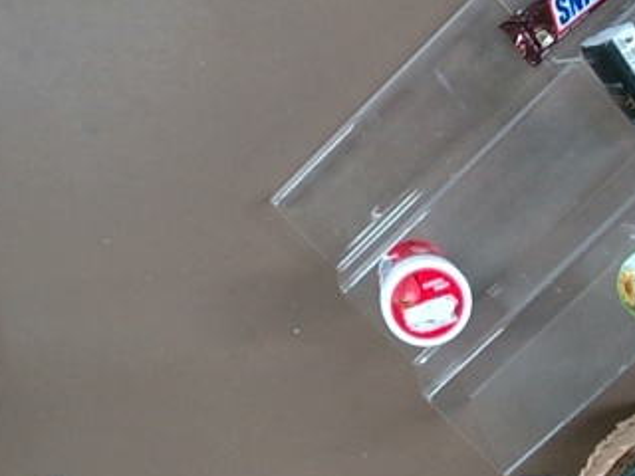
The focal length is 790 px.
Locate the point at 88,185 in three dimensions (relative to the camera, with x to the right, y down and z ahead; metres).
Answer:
(-0.181, -0.042, 0.629)

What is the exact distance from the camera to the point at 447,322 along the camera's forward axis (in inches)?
17.03

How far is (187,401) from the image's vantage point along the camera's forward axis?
657mm

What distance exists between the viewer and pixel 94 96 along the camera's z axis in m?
0.62

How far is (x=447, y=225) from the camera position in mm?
620

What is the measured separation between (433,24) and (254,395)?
0.33 meters

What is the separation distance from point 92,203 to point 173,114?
9.7 centimetres

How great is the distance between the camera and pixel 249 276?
2.089 ft

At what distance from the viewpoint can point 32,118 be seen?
0.62 meters

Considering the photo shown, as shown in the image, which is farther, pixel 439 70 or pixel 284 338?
pixel 284 338

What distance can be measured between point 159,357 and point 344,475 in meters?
0.18

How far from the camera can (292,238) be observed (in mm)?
631

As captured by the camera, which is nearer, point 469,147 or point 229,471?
point 469,147

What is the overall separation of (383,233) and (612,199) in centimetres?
18.2

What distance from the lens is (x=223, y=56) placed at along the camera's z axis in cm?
60.6

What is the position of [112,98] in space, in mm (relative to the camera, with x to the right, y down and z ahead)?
(-159, -109, 616)

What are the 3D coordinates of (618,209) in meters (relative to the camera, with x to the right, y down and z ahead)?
(0.235, -0.022, 0.606)

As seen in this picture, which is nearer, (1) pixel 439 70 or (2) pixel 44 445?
(1) pixel 439 70

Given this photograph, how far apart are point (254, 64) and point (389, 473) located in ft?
1.16

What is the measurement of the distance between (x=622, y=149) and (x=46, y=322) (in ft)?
1.57

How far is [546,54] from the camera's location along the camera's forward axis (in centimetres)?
53.5
